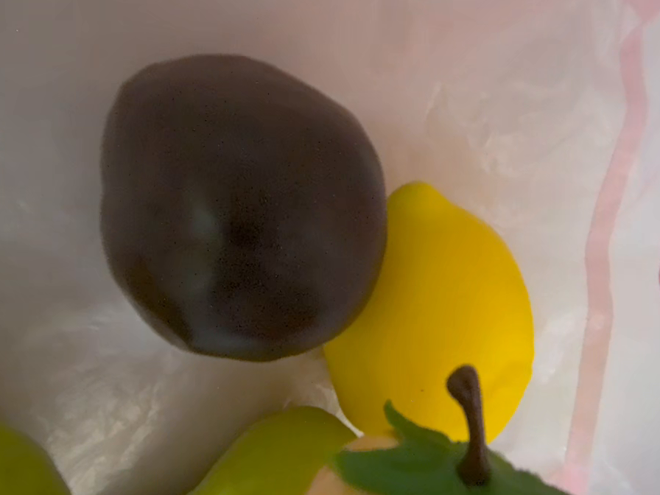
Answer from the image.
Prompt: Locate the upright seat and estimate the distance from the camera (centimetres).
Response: No upright seat visible.

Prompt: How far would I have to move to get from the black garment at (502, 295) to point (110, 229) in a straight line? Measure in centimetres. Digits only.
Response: No black garment in this image.

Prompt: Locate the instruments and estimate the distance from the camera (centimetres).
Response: Not in the image.

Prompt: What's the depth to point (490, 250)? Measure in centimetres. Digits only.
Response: 13.3

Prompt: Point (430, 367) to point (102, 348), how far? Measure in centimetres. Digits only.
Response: 8.1

